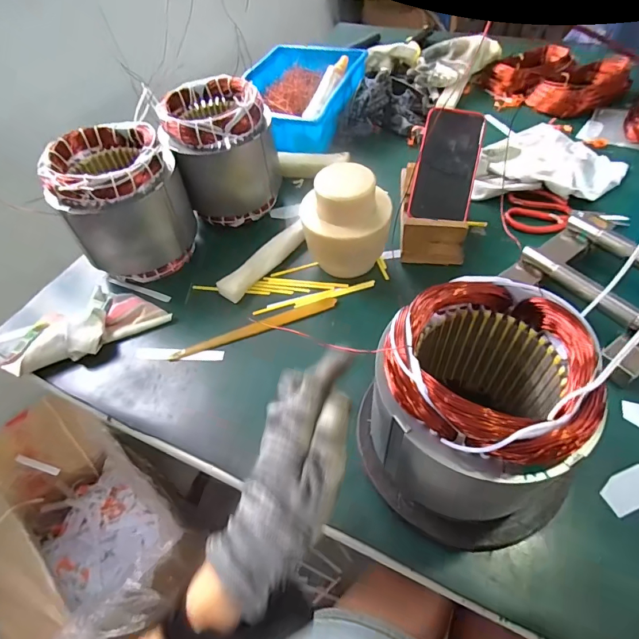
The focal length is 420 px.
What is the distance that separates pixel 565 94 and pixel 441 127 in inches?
14.68

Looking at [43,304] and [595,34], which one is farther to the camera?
[595,34]

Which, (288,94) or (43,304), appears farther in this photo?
(288,94)

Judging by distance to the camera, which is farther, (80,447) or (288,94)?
(80,447)

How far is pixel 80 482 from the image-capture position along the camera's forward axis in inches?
35.65

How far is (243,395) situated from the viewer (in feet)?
1.569

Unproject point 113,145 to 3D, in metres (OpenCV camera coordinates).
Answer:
(-0.273, -0.230, 0.554)

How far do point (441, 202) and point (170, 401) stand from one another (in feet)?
1.415

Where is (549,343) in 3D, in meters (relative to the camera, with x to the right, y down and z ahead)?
(0.172, 0.018, 0.313)

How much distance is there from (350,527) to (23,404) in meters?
1.014

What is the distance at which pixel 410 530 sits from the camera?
0.391 metres

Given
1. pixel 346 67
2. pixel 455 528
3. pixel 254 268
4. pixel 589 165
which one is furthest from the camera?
pixel 346 67

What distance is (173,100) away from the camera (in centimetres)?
58.2

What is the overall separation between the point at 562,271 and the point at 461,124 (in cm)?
23.8

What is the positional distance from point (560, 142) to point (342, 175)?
1.455 ft

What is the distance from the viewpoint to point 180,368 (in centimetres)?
49.6

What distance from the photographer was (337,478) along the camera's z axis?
25.6 cm

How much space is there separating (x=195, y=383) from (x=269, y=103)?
0.553 meters

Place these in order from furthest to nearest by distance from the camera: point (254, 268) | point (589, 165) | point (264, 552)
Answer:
point (589, 165) → point (254, 268) → point (264, 552)

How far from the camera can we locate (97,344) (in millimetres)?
499

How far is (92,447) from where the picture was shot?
0.919 m

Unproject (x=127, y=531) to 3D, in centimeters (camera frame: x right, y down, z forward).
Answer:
(-40.2, 44.4, 87.8)

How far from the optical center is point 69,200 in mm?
480
